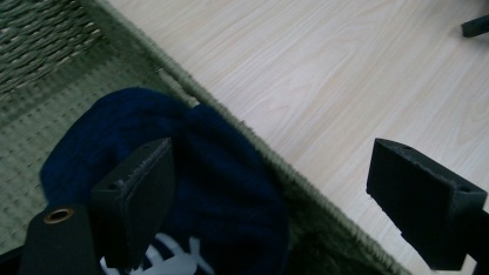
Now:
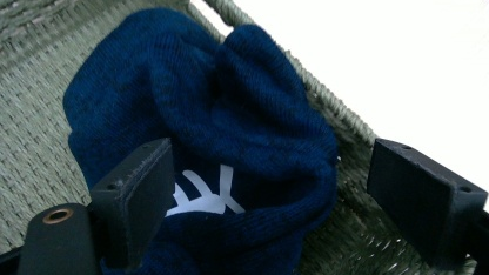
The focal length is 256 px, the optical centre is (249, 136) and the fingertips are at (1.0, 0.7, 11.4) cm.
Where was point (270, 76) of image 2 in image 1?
[225, 149]
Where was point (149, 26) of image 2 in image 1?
[116, 109]
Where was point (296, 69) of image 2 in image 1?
[249, 139]
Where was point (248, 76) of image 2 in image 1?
[203, 153]
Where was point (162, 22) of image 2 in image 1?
[129, 104]
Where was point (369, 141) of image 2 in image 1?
[316, 201]
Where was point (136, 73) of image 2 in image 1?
[105, 154]
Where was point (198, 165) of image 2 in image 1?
[167, 229]
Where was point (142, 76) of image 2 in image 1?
[109, 158]
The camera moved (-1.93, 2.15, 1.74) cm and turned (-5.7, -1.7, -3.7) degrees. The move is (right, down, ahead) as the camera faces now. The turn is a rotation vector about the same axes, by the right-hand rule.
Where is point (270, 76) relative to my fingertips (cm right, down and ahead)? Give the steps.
Match in image 1: (225, 149)
Lens distortion: small
With the camera's turn undone = (225, 149) rotated by (5.7, 1.7, 3.7) degrees = (233, 122)
Parallax in y = 122 − 76 = 46 px
Pixels from centre = 122 − 136 = -14 px
Depth = (focal length × move down − pixels from centre × move ahead) / parallax = (256 × 2.15 − (-14) × 1.74) / 46 = (550.4 − (-24.36)) / 46 = 574.76 / 46 = 12.5 cm
Right of the camera = (x − centre x) × depth / focal length = (270 − 249) × 12.5 / 256 = 1.0 cm
Down from the camera = (y − centre y) × depth / focal length = (76 − 136) × 12.5 / 256 = -2.9 cm
Offset = (right, down, depth) − fingertips = (1.0, -2.9, 12.5) − (1.0, 0.7, 11.4) = (0.0, -3.6, 1.1) cm
Between the fingers? no
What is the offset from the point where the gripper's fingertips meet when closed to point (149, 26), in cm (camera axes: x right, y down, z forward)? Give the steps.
Match in image 1: (116, 109)
Lens distortion: small
With the camera's turn undone = (116, 109) rotated by (5.7, 1.7, 3.7) degrees = (126, 75)
Parallax in y = 75 − 26 = 49 px
Pixels from centre = 75 − 136 = -61 px
Depth = (focal length × move down − pixels from centre × move ahead) / parallax = (256 × 2.15 − (-61) × 1.74) / 49 = (550.4 − (-106.14)) / 49 = 656.54 / 49 = 13.4 cm
Right of the camera = (x − centre x) × depth / focal length = (149 − 249) × 13.4 / 256 = -5.2 cm
Down from the camera = (y − centre y) × depth / focal length = (26 − 136) × 13.4 / 256 = -5.8 cm
Offset = (right, down, depth) − fingertips = (-5.2, -5.8, 13.4) − (1.0, 0.7, 11.4) = (-6.2, -6.5, 2.0) cm
Between the fingers? no
